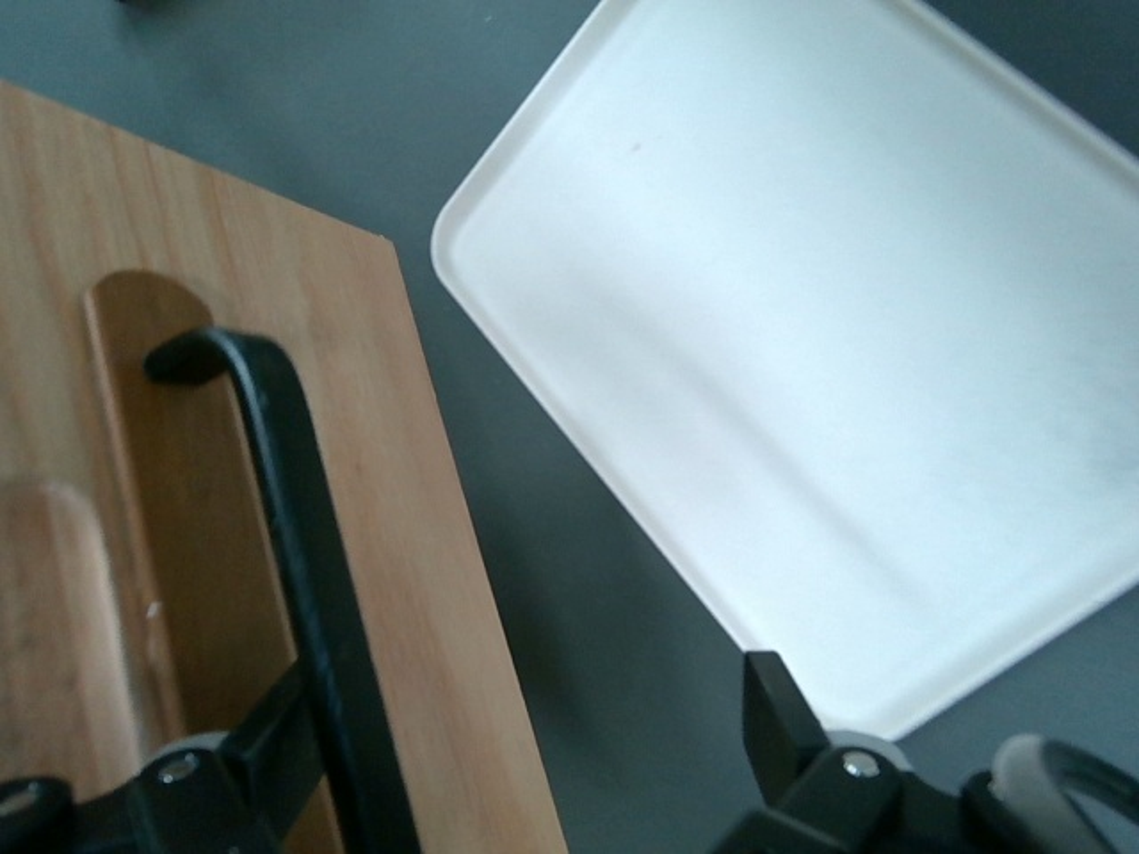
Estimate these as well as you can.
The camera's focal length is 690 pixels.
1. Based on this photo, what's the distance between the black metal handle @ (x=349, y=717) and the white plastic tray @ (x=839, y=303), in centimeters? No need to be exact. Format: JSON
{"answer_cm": 29}
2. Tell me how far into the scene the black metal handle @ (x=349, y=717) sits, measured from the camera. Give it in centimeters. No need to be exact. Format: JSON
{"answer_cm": 12}
